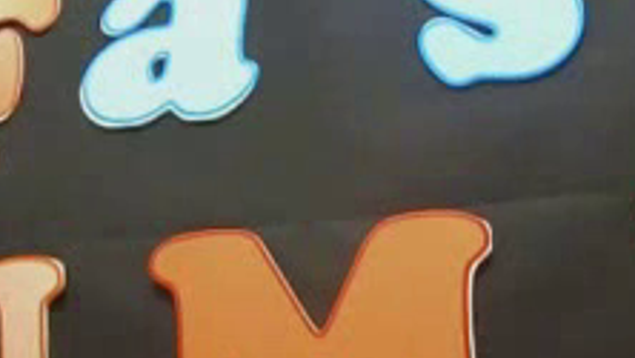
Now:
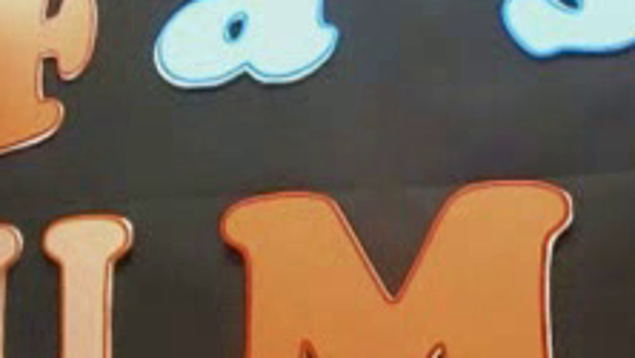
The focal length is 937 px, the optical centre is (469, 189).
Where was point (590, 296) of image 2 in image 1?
[514, 322]
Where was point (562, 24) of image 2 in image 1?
[477, 52]
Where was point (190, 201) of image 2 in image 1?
[119, 241]
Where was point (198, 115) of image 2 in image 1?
[124, 155]
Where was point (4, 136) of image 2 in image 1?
out of view
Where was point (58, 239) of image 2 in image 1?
out of view
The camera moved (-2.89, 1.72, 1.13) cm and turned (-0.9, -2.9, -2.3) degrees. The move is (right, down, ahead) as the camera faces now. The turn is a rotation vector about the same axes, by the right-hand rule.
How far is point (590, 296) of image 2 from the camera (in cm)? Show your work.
Same point in image 1: (514, 322)
Lens distortion: too large to triangulate
Estimated depth ~ 78.7 cm
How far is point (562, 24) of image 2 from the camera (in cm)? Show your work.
Same point in image 1: (477, 52)
Lens distortion: too large to triangulate
Estimated depth ~ 88.2 cm
